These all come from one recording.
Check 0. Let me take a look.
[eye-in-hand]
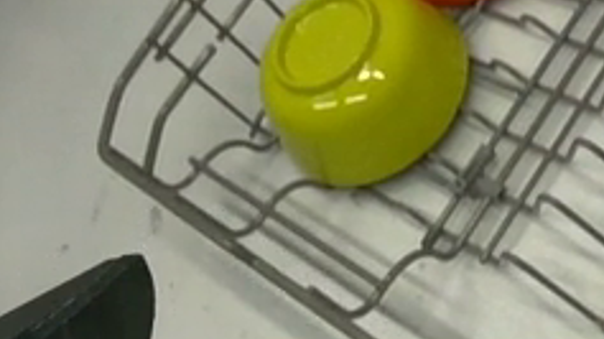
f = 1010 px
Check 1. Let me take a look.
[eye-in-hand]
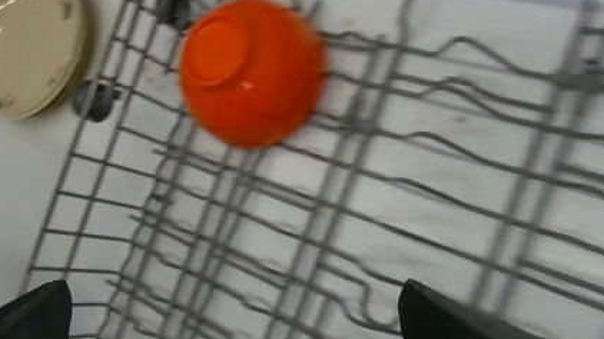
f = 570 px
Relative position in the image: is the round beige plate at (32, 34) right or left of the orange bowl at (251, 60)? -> left
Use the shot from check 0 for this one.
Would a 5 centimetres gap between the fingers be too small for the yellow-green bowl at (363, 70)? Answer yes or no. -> yes
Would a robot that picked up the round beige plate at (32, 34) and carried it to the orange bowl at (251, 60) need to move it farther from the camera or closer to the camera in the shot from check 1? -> closer
